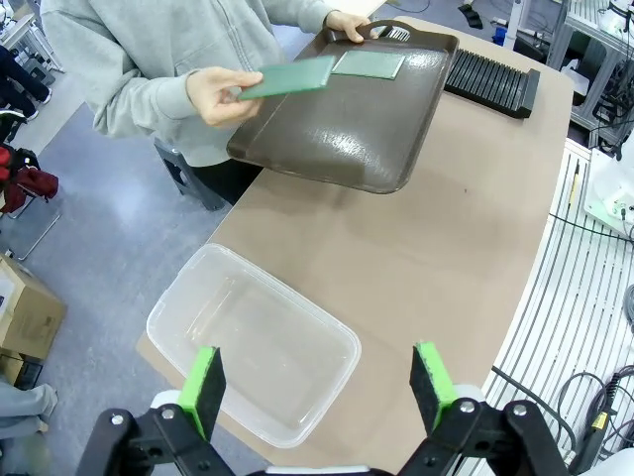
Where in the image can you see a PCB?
[287,76]

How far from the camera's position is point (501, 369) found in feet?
2.112

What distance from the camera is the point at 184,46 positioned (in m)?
0.549

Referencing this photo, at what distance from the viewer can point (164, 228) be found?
180.6 cm

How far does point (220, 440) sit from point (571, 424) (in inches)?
51.53

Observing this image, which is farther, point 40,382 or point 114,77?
point 40,382

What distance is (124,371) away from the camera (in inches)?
58.58

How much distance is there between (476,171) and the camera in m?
0.698

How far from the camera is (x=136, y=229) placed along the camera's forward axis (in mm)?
1836

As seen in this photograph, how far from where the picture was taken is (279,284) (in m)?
0.549

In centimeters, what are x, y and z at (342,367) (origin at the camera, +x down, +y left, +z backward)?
(21.0, -4.0, -57.0)

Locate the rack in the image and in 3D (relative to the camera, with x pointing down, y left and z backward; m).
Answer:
(493,82), at (-0.405, -0.449, -0.777)

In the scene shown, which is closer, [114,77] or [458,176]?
[114,77]

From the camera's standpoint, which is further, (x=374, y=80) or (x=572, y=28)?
(x=572, y=28)

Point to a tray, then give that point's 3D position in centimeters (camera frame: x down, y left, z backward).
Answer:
(338, 129), at (-18.2, -3.2, -56.4)

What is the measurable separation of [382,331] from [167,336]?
0.379 meters

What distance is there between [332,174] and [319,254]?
7.61 inches

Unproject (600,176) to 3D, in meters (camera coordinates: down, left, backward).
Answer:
(-0.178, -0.771, -0.746)

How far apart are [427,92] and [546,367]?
2.017 ft

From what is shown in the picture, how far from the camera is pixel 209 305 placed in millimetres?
651

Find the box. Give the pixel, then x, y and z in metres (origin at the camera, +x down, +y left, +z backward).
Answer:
[253, 343], at (0.182, 0.116, -0.610)
